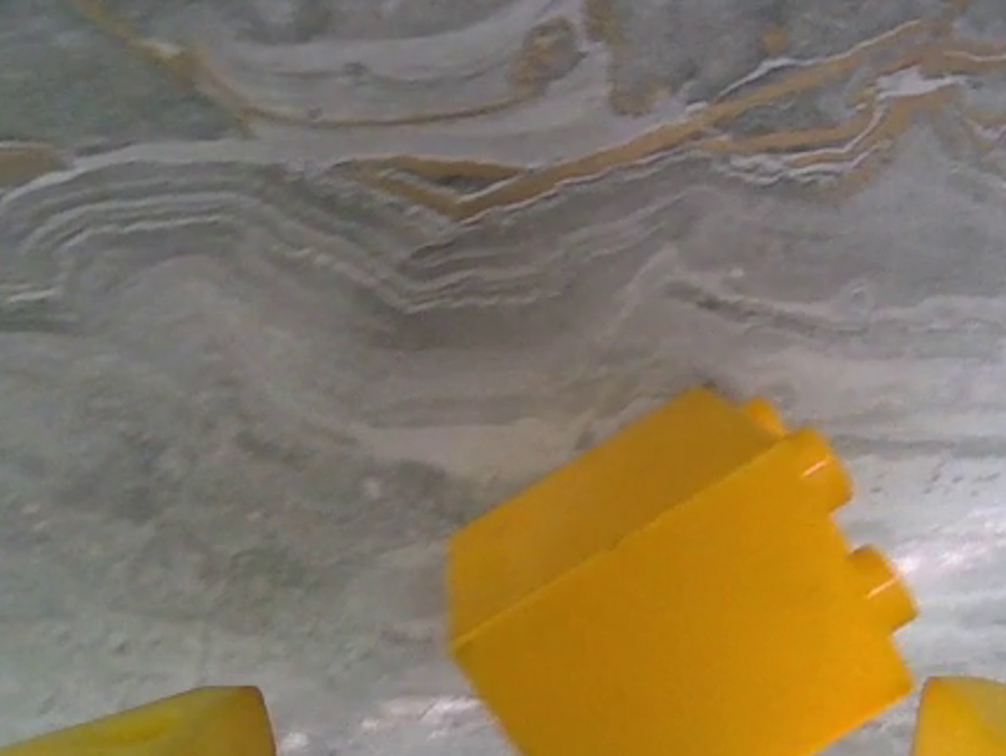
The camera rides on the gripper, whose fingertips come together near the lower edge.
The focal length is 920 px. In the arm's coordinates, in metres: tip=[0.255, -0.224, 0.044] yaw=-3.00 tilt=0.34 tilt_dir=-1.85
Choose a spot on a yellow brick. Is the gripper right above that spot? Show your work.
Yellow brick: at (679, 621)
Where the gripper would land: (588, 733)
Offset right in the image ≈ 0.009 m
Offset up in the image ≈ 0.013 m
Image right, in the arm's axes = (cos(yaw), sin(yaw)) = (cos(-3.00), sin(-3.00)) = (-0.990, -0.141)
Image up, in the arm's axes = (-sin(yaw), cos(yaw)) = (0.141, -0.990)
Move = offset right × image right + offset up × image up = 0.009 × (-0.990, -0.141) + 0.013 × (0.141, -0.990) = (-0.007, -0.014) m
New position = tip + move = (0.255, -0.224) + (-0.007, -0.014) = (0.248, -0.238) m
Distance to move = √((-0.007)² + (-0.014)²) = 0.016 m
Lined up (within 0.02 m)? 0.016 < 0.02, so yes
